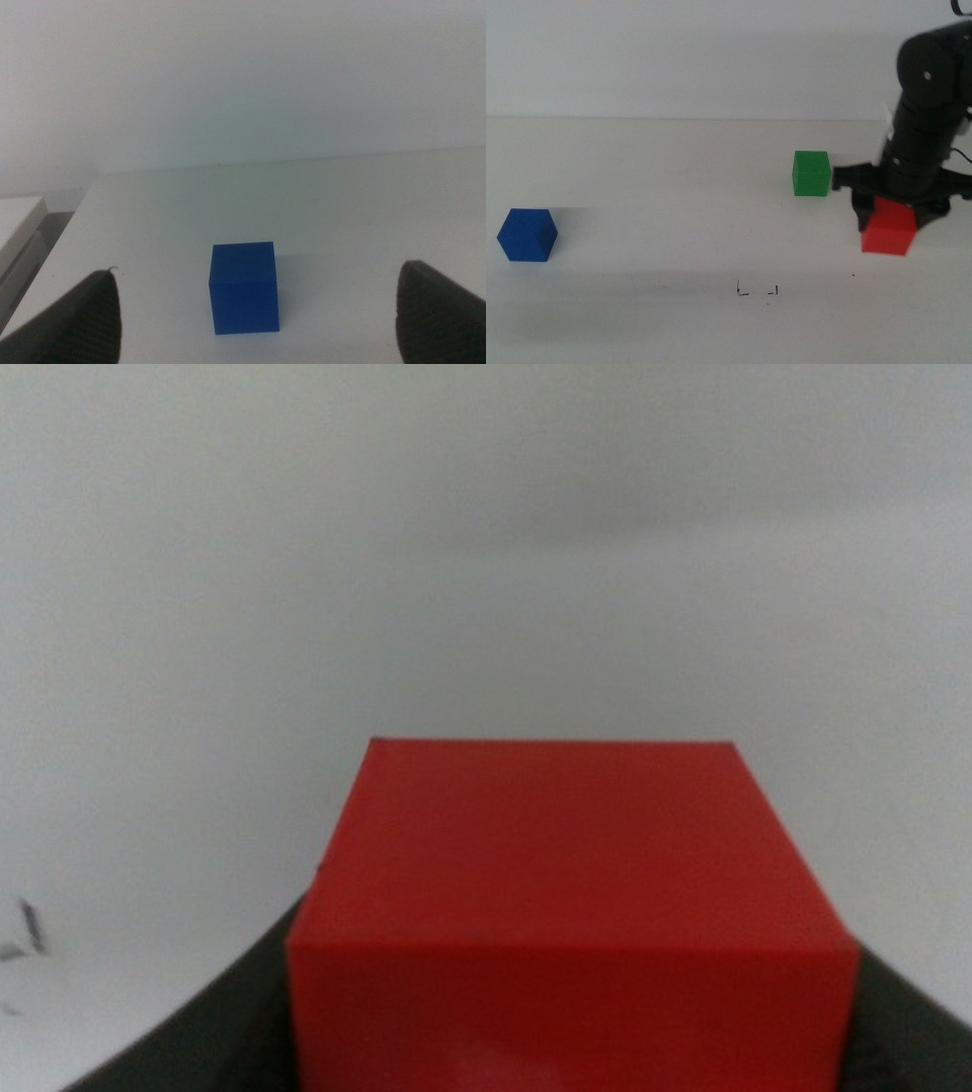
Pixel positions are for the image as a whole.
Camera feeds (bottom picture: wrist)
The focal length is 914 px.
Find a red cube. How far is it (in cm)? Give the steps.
Pixel: (570, 910)
Edges: (298, 916), (835, 916)
Apparent span = 835 - 298 = 537 px
Actual span ≈ 5.6 cm
Depth = focal length × actual span / apparent span = 914 × 5.6 / 537 = 9.5 cm
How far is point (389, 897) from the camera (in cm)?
9.6
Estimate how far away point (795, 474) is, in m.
0.192
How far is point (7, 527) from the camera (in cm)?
19.4
